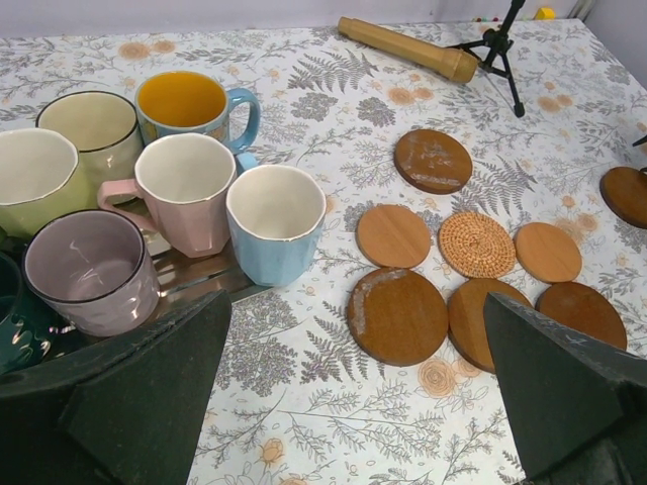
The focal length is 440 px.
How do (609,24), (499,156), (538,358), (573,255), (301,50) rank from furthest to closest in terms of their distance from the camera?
1. (609,24)
2. (301,50)
3. (499,156)
4. (573,255)
5. (538,358)

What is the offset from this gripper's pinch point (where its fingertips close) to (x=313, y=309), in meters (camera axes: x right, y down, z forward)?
(-0.020, 0.050, 0.309)

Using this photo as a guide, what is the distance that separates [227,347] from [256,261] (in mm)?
97

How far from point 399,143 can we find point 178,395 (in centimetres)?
52.8

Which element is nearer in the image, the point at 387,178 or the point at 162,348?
the point at 162,348

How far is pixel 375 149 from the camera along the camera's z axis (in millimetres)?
594

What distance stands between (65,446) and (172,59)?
2.172 ft

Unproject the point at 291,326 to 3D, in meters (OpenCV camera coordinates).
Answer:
(-0.031, 0.086, 0.445)

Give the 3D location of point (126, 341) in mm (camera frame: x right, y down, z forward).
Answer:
(-44, 22, 101)

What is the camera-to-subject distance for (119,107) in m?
0.468

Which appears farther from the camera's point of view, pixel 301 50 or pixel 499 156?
pixel 301 50

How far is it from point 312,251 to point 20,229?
244 millimetres

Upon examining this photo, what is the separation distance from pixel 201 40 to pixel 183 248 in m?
0.385

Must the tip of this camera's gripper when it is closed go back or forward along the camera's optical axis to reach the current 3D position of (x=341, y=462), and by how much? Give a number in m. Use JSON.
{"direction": "forward", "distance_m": 0.234}

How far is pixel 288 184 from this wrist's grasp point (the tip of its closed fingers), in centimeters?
26.8

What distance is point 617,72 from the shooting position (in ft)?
2.575

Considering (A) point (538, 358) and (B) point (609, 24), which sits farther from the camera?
(B) point (609, 24)

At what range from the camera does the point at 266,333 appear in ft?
1.440

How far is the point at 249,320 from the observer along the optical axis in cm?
44.4

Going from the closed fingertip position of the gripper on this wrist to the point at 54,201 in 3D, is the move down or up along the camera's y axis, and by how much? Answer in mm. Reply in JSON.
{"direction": "up", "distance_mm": 54}

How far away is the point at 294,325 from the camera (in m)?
0.446

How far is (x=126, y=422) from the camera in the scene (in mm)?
88

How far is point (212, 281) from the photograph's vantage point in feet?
1.504

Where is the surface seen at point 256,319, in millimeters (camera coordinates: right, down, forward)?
(-67, 78, 445)

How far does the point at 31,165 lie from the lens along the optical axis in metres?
0.405

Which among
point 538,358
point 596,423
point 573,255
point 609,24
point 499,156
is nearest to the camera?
point 596,423

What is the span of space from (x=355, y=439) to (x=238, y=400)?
113 millimetres
